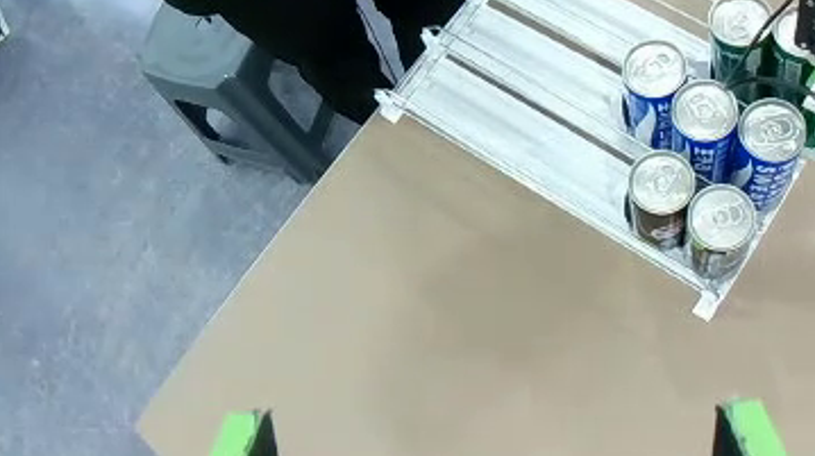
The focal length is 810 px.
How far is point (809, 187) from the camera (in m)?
0.711
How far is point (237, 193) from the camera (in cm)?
184.9
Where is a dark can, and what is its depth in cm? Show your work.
Pixel: (664, 182)
Edges: (628, 191), (686, 204)
Span in the image = sqrt((686 - 628)^2 + (204 - 191)^2) = 59 px
True span ≈ 4.5 cm
Distance = focal length * true span / span in the image = 810 * 4.5 / 59 = 61.8 cm
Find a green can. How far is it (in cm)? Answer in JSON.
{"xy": [738, 14], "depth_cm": 62.6}
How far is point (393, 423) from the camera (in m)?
0.714
